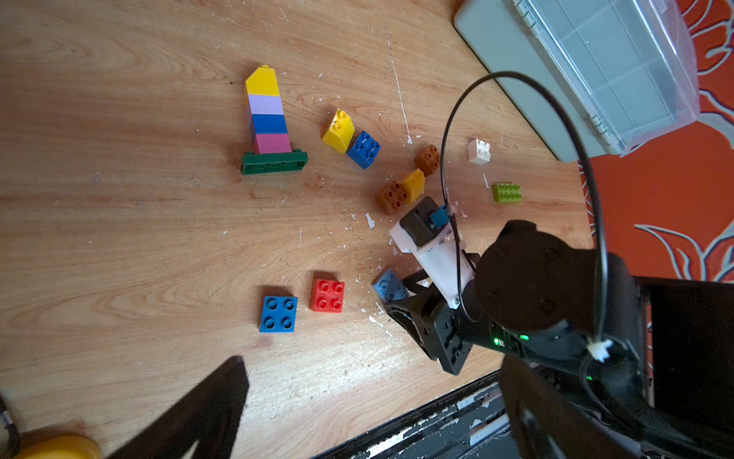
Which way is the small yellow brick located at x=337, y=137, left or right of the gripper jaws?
left
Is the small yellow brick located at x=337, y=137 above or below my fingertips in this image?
above
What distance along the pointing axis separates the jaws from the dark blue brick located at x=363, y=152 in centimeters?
~26.6 cm
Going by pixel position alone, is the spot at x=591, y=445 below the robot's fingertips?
yes
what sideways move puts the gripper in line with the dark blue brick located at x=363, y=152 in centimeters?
left by 0.9 cm
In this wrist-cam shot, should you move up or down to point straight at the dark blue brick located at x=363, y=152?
up
